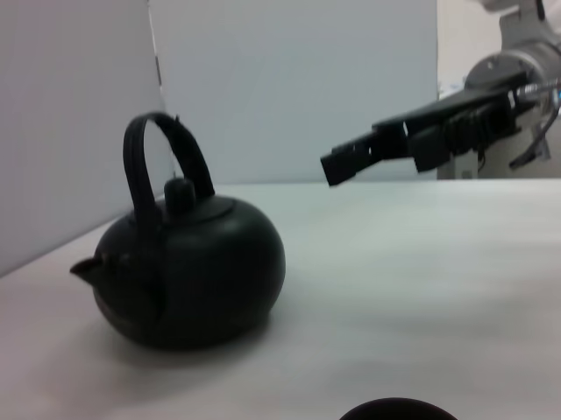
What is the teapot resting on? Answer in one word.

Table

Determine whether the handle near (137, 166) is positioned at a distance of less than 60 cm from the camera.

yes

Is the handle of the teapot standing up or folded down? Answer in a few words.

Standing up

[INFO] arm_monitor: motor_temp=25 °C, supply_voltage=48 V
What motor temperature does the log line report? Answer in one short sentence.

The log reports a motor temperature of 25 °C.

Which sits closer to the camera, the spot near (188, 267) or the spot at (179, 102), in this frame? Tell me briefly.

The nearer one is the spot near (188, 267).

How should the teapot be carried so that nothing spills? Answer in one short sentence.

Keep it level and move it slowly so nothing pours from the spout.

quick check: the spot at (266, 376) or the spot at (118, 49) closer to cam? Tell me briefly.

Pretty sure it's the spot at (266, 376).

